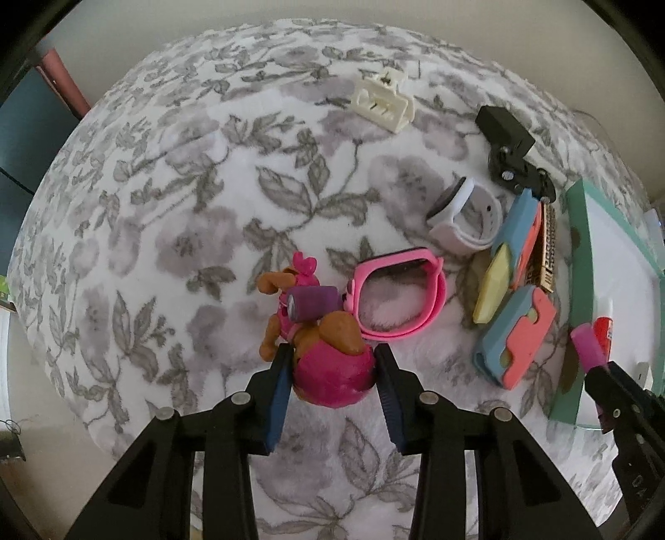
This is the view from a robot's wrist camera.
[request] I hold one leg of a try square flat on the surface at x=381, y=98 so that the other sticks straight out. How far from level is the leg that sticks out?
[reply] 11 degrees
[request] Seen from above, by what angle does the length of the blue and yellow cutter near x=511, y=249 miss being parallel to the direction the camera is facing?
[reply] 42 degrees
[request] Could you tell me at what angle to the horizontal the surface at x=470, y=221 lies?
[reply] 1 degree
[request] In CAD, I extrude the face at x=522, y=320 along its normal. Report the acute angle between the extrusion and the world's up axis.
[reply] 17 degrees
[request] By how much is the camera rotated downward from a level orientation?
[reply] 73 degrees
